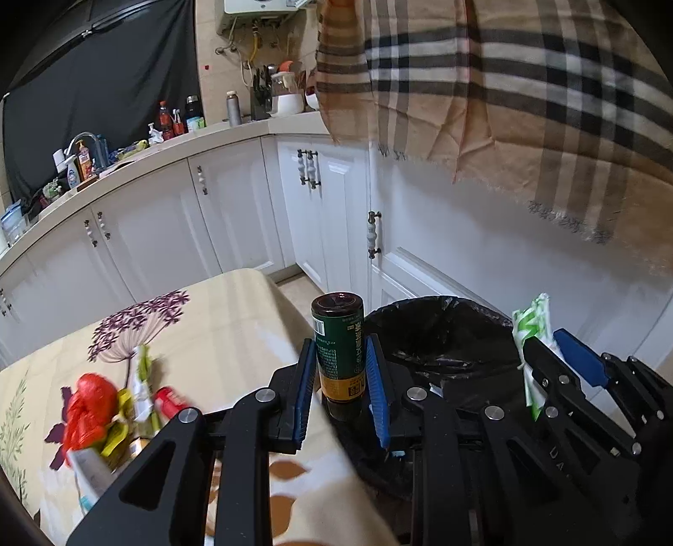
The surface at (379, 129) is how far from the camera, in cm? 35.8 centimetres
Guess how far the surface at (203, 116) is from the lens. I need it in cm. 106.7 centimetres
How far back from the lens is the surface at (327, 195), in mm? 706 millimetres
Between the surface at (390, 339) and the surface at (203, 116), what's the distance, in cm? 148.7 centimetres
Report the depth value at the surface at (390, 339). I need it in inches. 13.9 inches
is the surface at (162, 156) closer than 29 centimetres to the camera No
